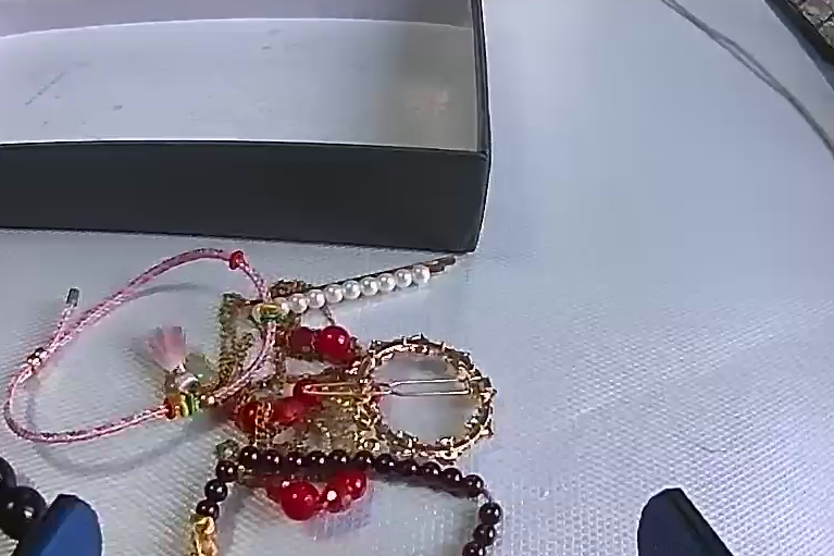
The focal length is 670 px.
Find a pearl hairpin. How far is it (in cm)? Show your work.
Pixel: (398, 279)
Edge pixels: (252, 312), (448, 268)
Size in pixels = √((448 - 252)² + (312 - 268)²) = 201 px
Actual size ≈ 6.3 cm
Distance from the camera = focal length · actual size / size in pixels = 670 · 6.3 / 201 = 21.0 cm
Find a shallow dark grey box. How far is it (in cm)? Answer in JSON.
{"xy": [235, 93], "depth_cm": 27.7}
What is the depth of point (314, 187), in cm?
20.1
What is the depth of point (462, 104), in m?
0.270
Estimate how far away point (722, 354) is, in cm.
19.0
